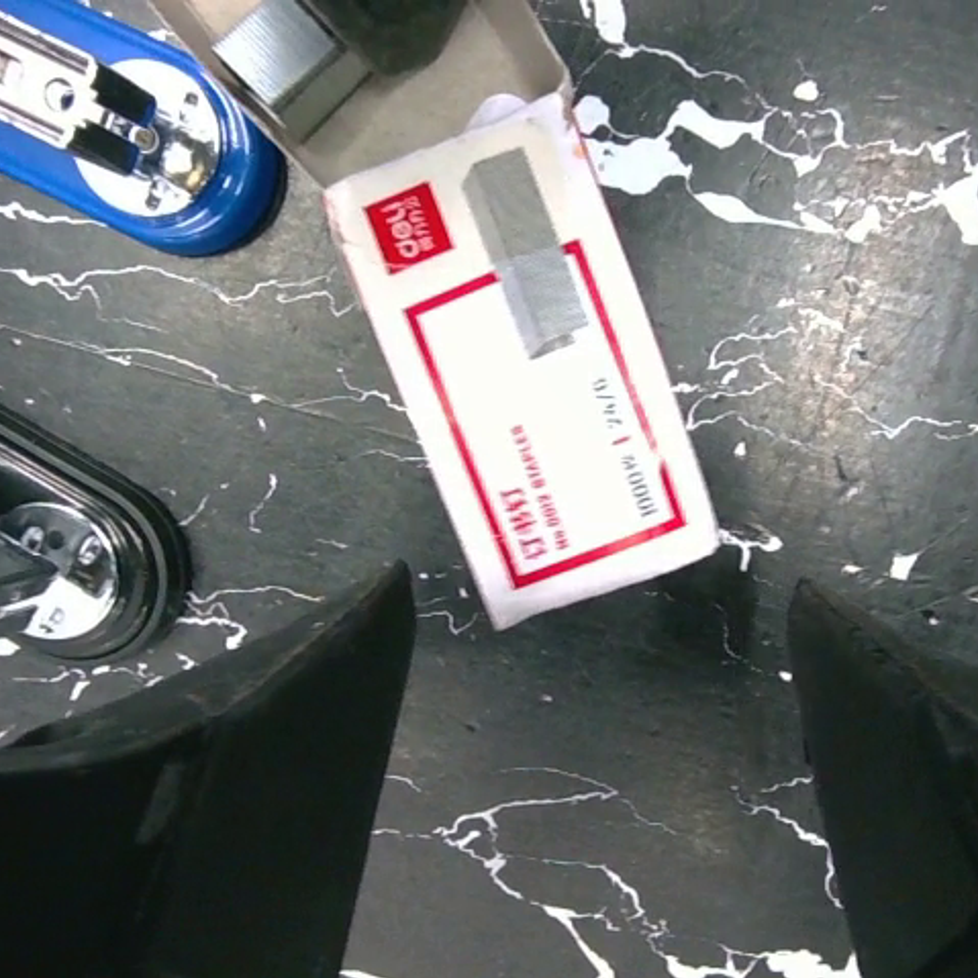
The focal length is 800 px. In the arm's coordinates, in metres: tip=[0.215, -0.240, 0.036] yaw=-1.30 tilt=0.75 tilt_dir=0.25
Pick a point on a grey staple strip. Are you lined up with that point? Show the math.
Grey staple strip: at (501, 188)
Where the gripper would land if lowered vertically: (596, 571)
Error right in the image ≈ -0.013 m
Error up in the image ≈ 0.066 m
Image right, in the arm's axes = (cos(yaw), sin(yaw)) = (cos(-1.30), sin(-1.30)) = (0.267, -0.964)
Image up, in the arm's axes = (-sin(yaw), cos(yaw)) = (0.964, 0.267)
Move = error right × image right + error up × image up = -0.013 × (0.267, -0.964) + 0.066 × (0.964, 0.267) = (0.060, 0.030) m
Target = tip + move = (0.215, -0.240) + (0.060, 0.030) = (0.275, -0.210) m
Length of the move = √(0.060² + 0.030²) = 0.067 m
Lined up (within 0.02 m)? 0.067 ≥ 0.02, so no
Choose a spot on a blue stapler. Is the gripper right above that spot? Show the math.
Blue stapler: at (86, 111)
Where the gripper would land if lowered vertically: (596, 571)
Error right in the image ≈ -0.084 m
Error up in the image ≈ 0.083 m
Image right, in the arm's axes = (cos(yaw), sin(yaw)) = (cos(-1.30), sin(-1.30)) = (0.267, -0.964)
Image up, in the arm's axes = (-sin(yaw), cos(yaw)) = (0.964, 0.267)
Move = error right × image right + error up × image up = -0.084 × (0.267, -0.964) + 0.083 × (0.964, 0.267) = (0.058, 0.103) m
Target = tip + move = (0.215, -0.240) + (0.058, 0.103) = (0.273, -0.137) m
Length of the move = √(0.058² + 0.103²) = 0.118 m
Lined up (within 0.02 m)? 0.118 ≥ 0.02, so no
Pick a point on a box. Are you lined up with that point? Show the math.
Box: at (472, 233)
Where the gripper would land if lowered vertically: (596, 571)
Error right in the image ≈ -0.017 m
Error up in the image ≈ 0.060 m
Image right, in the arm's axes = (cos(yaw), sin(yaw)) = (cos(-1.30), sin(-1.30)) = (0.267, -0.964)
Image up, in the arm's axes = (-sin(yaw), cos(yaw)) = (0.964, 0.267)
Move = error right × image right + error up × image up = -0.017 × (0.267, -0.964) + 0.060 × (0.964, 0.267) = (0.053, 0.032) m
Target = tip + move = (0.215, -0.240) + (0.053, 0.032) = (0.268, -0.208) m
Length of the move = √(0.053² + 0.032²) = 0.062 m
Lined up (within 0.02 m)? 0.062 ≥ 0.02, so no
